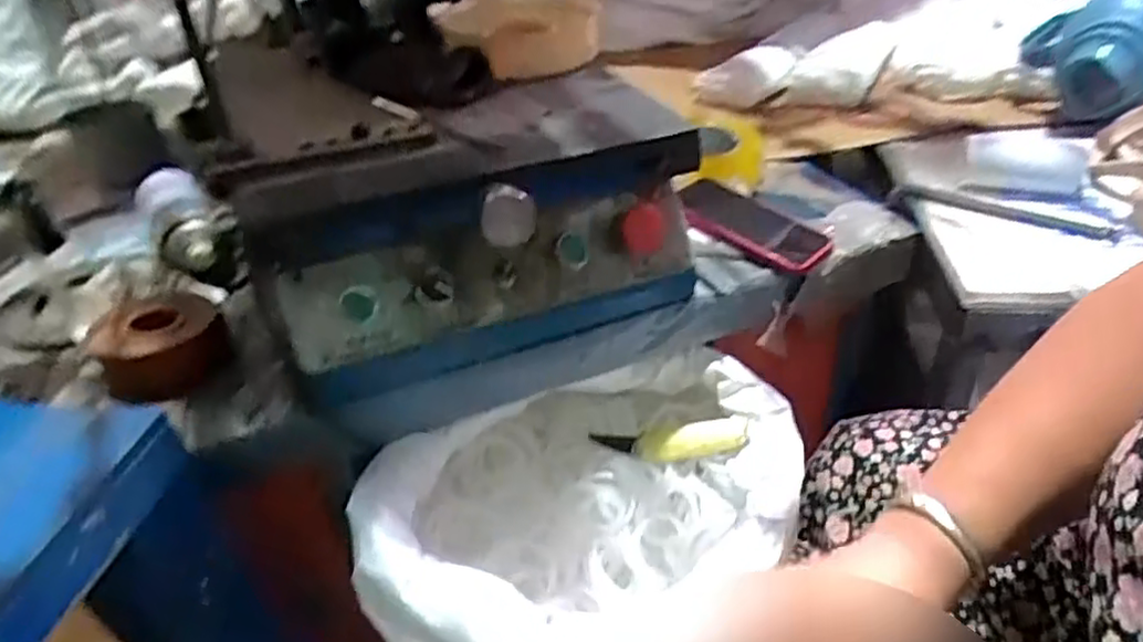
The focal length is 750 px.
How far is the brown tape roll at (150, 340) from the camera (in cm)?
62.8
